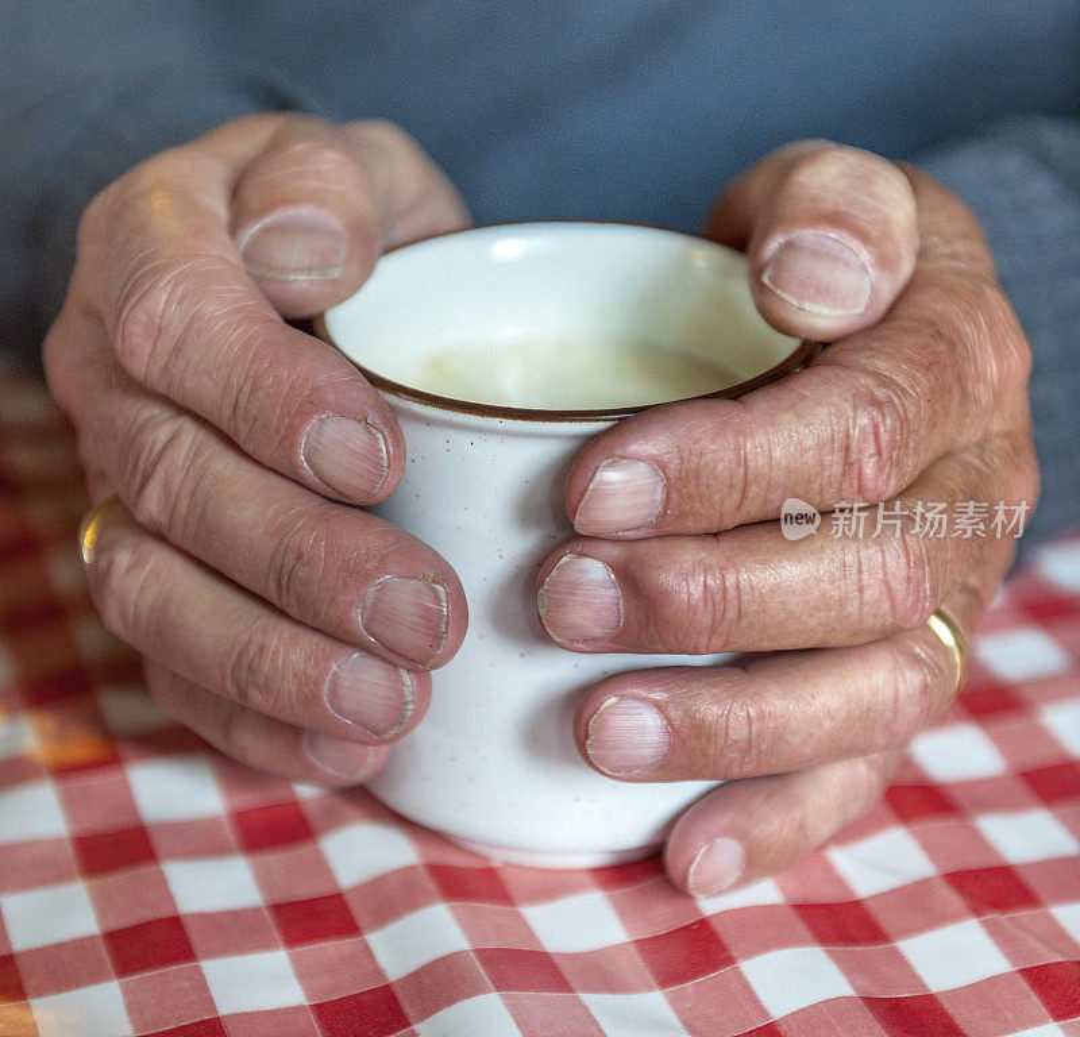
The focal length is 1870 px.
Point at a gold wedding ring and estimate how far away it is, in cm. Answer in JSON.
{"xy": [951, 643], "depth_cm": 33.1}
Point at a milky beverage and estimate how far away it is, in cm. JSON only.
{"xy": [566, 371], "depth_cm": 32.7}
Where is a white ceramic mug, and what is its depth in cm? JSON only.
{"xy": [523, 515], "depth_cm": 28.0}
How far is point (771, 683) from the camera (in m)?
0.305
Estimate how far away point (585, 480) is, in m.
0.269
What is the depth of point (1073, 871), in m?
0.319
